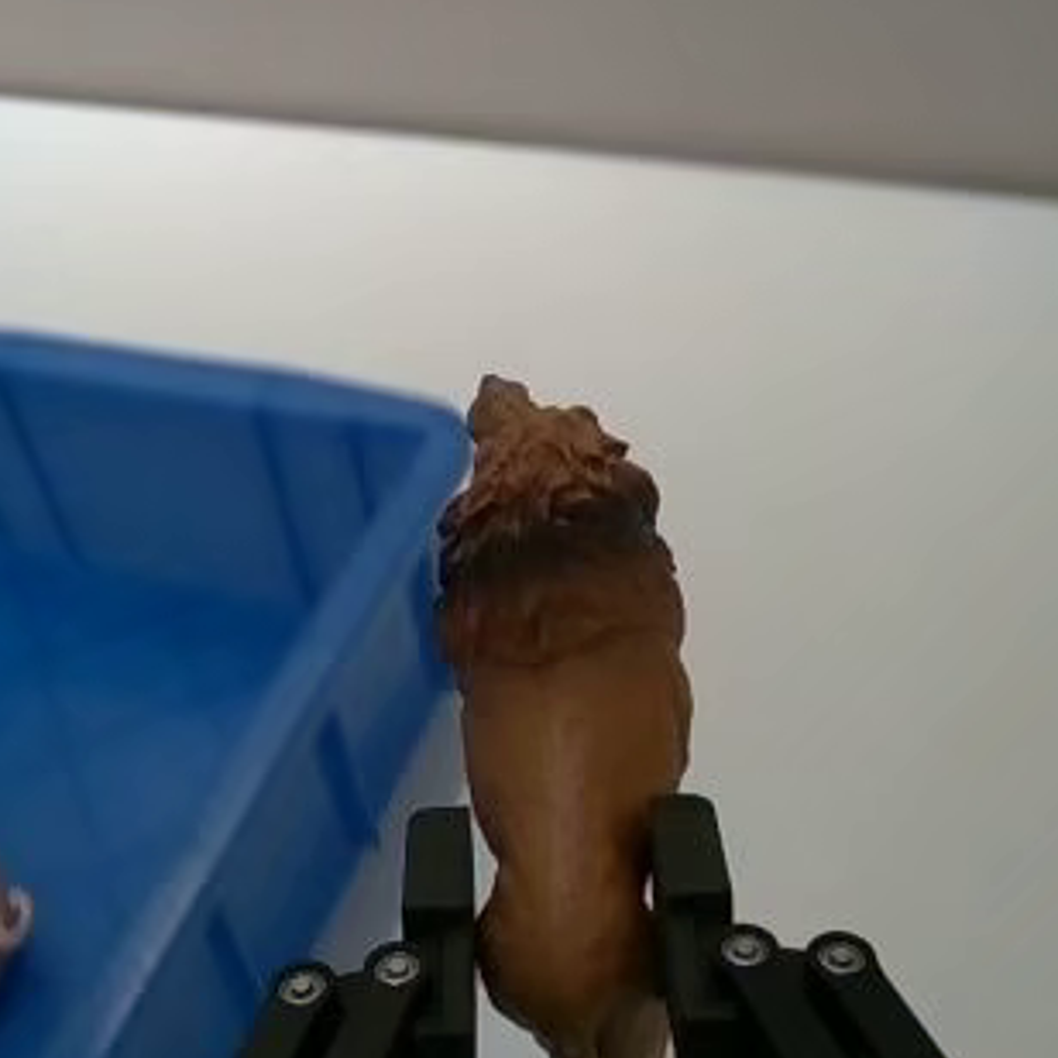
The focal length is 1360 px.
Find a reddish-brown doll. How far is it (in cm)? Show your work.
Location: (558, 671)
Edge pixels: (465, 756), (688, 739)
Size in the image = sqrt((688 - 465)^2 + (756 - 739)^2) = 224 px
Real size: about 2.9 cm
Depth = focal length * real size / size in the image = 1360 * 2.9 / 224 = 17.6 cm
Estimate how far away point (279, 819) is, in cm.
25.0
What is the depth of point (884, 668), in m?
0.326
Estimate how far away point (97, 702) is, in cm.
33.5
